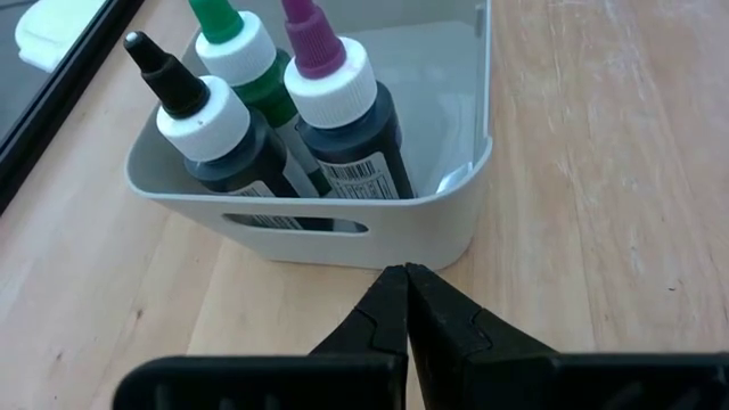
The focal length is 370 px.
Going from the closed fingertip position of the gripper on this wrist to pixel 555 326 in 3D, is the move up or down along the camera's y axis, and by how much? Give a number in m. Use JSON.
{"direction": "down", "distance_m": 0.029}

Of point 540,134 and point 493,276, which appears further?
point 540,134

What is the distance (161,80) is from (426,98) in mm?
157

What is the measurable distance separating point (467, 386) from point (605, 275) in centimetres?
13.1

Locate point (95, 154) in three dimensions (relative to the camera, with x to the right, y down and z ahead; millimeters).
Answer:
(-216, -44, 289)

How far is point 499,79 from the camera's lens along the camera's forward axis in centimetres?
22.2

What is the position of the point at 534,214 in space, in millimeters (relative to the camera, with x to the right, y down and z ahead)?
(80, 3, 177)

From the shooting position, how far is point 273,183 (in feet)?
0.466

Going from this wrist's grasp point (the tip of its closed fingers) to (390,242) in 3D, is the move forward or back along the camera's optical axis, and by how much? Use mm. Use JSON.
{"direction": "forward", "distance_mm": 27}

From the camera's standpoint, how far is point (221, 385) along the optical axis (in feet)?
0.116

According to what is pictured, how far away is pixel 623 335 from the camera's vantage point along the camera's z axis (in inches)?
5.66

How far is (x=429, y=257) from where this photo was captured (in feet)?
0.503

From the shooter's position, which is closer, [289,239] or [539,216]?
[289,239]

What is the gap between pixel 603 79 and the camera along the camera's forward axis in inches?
8.02

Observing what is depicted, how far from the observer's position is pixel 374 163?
127mm

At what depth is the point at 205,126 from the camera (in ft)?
0.380

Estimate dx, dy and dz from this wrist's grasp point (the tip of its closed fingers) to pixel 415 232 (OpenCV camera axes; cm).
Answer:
(0.6, -1.1, 1.6)

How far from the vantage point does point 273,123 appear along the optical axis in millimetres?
148

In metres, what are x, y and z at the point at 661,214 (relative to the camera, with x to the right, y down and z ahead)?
(0.130, 0.002, 0.162)

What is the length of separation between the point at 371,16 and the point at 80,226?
0.820 feet

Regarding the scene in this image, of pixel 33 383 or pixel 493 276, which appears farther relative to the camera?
pixel 33 383

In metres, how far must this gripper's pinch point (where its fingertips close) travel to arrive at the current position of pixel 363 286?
0.074

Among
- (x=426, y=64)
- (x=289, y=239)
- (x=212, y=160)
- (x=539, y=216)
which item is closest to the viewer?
(x=212, y=160)

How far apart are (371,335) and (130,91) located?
353 mm

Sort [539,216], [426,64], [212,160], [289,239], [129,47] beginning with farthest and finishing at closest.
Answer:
[426,64], [539,216], [289,239], [212,160], [129,47]

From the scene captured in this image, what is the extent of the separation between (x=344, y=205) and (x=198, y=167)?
57 millimetres
